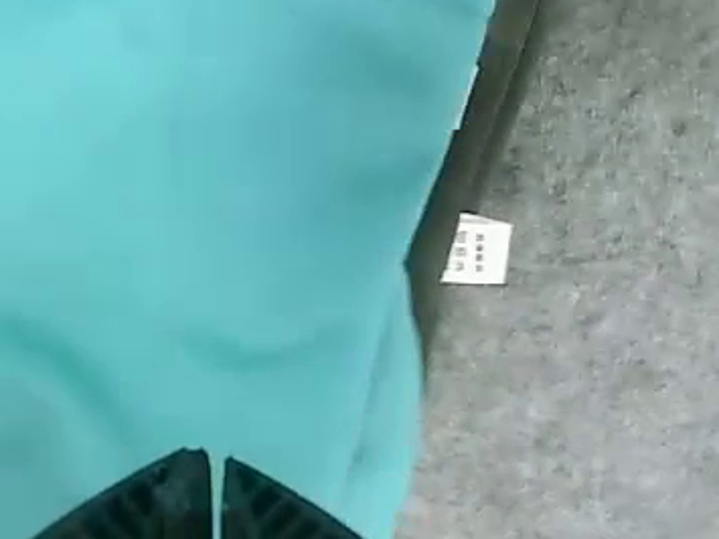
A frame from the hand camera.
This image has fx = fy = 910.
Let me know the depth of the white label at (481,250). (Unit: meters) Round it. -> 0.20 meters from the camera.
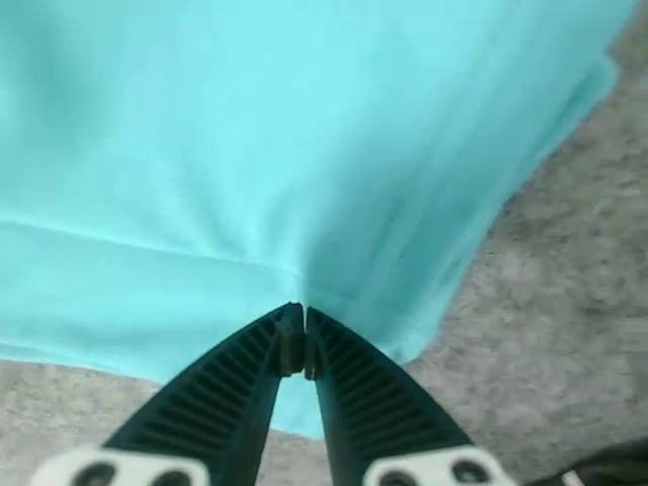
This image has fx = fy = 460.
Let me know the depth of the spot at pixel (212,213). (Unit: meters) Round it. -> 0.13 meters from the camera.
